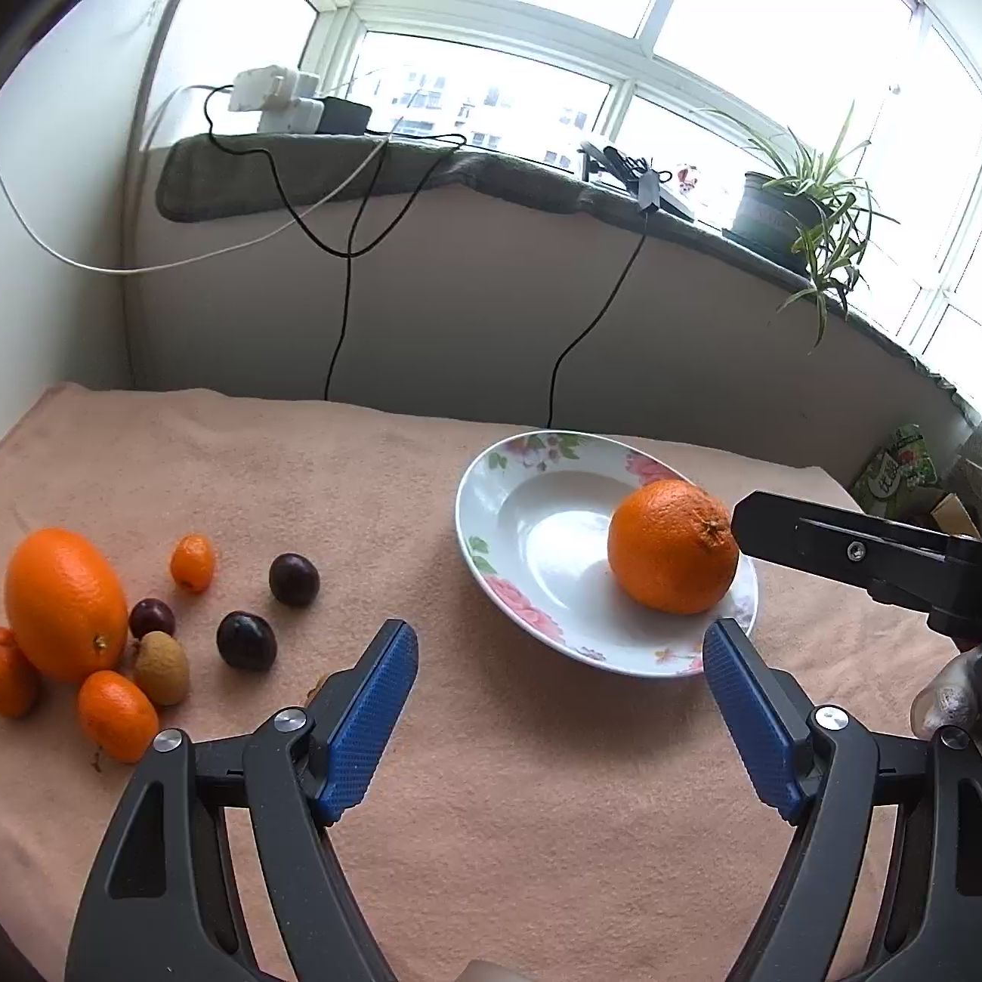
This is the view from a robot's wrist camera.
From the image, the width of the large orange is estimated at 74 millimetres.
Comparing the large orange and the potted plant, the smaller distance from the camera belongs to the large orange.
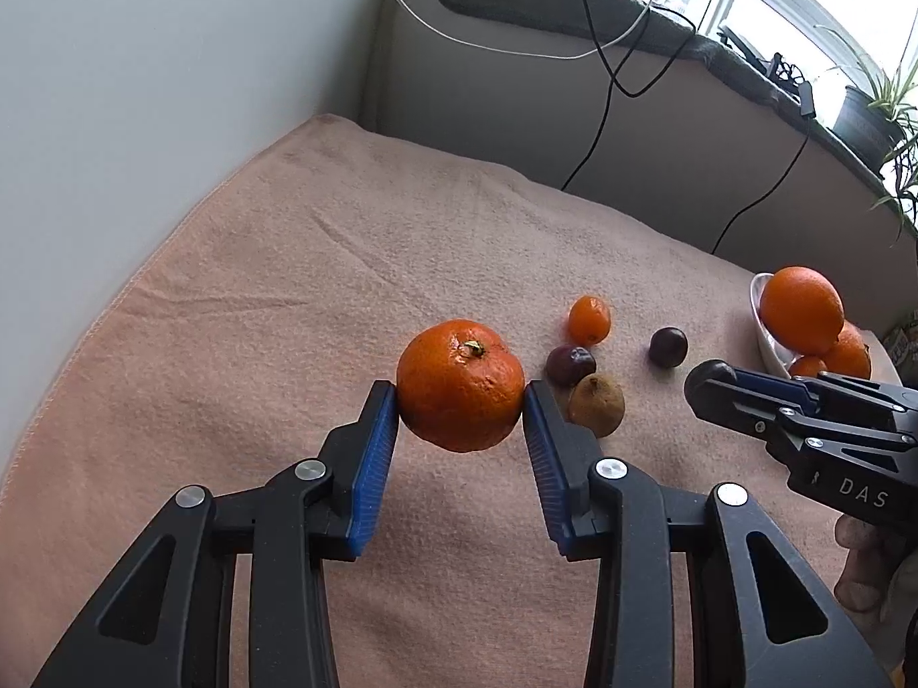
From the image, the width of the mandarin is estimated at 37 millimetres.
Comparing the mandarin and the floral bowl, the smaller distance from the camera belongs to the mandarin.
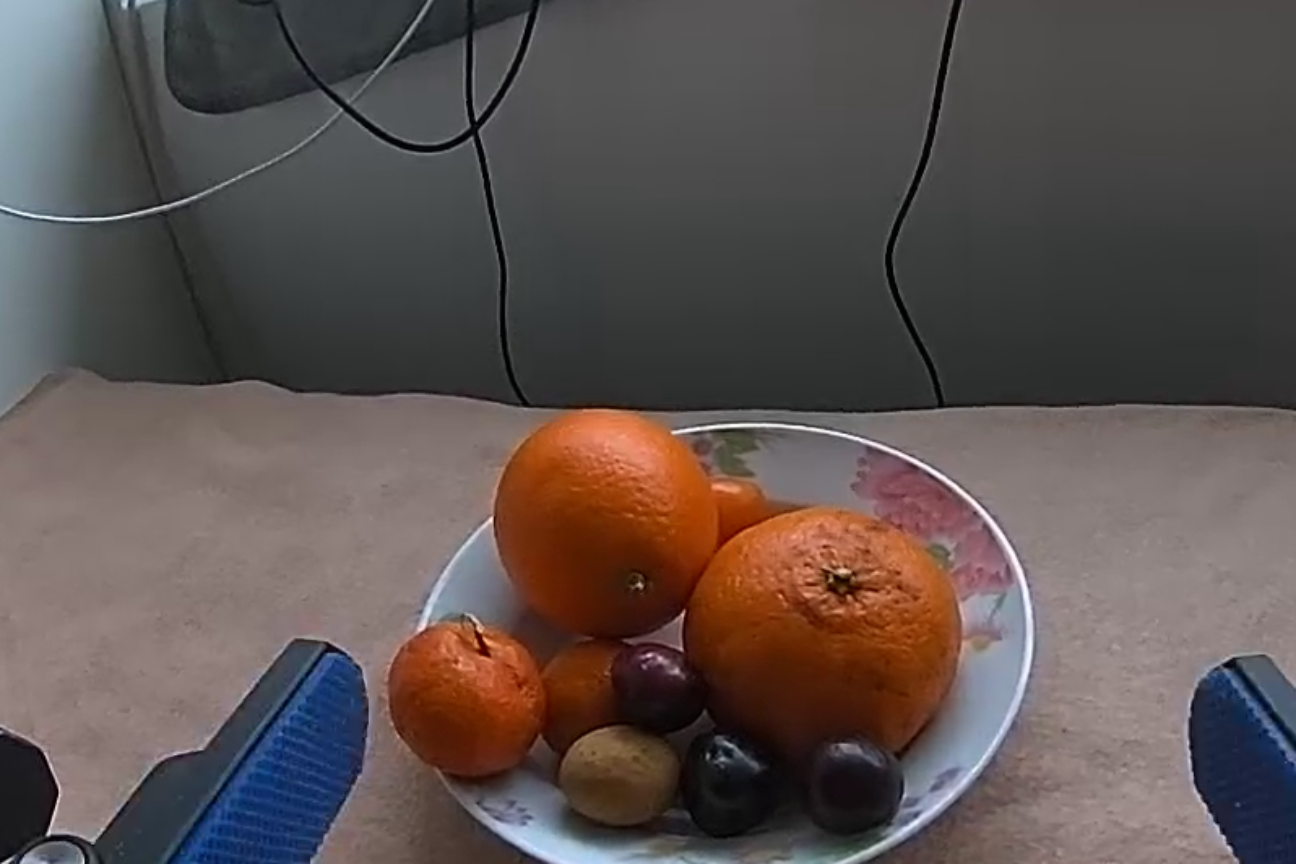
From the image, the width of one of the oranges is estimated at 64 millimetres.
Comparing the desk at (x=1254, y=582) and the oranges, the smaller distance from the camera belongs to the oranges.
